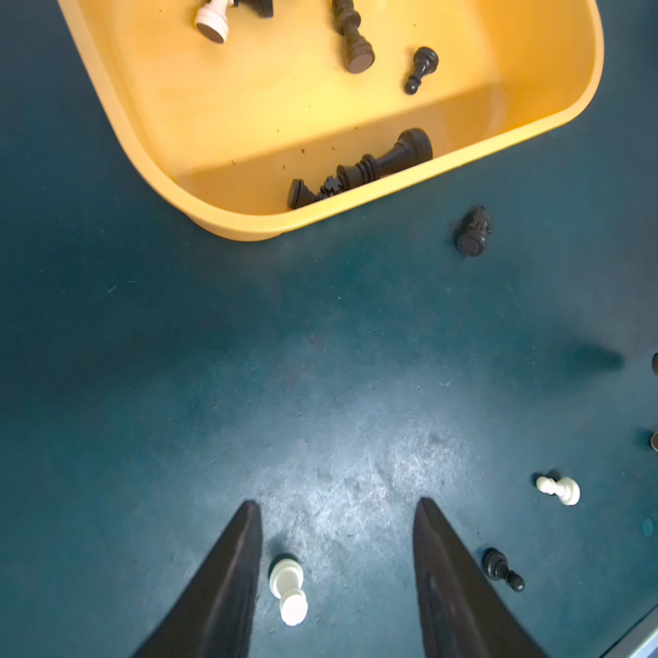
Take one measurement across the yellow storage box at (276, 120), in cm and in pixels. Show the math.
True size ≈ 20.0 cm
Edges: (109, 120), (571, 120)
Size in the image = 571 − 109 = 462 px
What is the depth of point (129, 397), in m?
0.175
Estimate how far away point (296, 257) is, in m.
0.203
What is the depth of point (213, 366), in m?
0.187
